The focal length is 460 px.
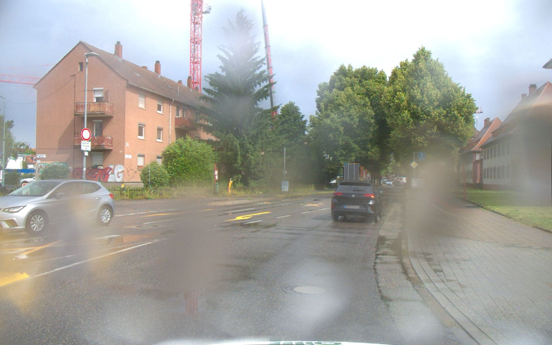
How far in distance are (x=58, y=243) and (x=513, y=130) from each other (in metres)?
60.5

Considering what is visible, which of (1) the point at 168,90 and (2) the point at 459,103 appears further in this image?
(1) the point at 168,90

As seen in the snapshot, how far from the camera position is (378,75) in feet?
232

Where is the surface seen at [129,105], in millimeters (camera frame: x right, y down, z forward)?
(-13524, -5456, 41523)

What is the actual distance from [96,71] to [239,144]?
14.8 meters

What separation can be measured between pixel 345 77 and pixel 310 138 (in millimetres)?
15535

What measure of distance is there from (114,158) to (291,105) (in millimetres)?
36527

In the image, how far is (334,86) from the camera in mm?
67980

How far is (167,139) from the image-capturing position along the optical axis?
48.4m

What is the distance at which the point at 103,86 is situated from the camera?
4164 centimetres

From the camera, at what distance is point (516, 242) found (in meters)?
11.9

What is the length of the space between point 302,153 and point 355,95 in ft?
42.3

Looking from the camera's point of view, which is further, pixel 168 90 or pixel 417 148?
pixel 168 90

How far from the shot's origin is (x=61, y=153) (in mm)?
42625

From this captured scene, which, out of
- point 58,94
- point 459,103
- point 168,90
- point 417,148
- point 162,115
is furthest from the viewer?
point 168,90

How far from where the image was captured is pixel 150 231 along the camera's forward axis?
13731mm

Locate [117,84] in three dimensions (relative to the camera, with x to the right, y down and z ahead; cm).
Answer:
(-1453, -724, 4132)

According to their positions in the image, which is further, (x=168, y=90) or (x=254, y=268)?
(x=168, y=90)

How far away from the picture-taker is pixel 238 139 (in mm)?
49183

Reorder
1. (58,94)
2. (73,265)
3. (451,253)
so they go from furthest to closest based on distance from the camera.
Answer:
(58,94)
(451,253)
(73,265)

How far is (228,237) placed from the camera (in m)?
12.3

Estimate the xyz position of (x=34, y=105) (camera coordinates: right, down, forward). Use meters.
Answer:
(-22.55, -5.62, 42.59)

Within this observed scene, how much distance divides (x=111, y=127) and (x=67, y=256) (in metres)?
34.5
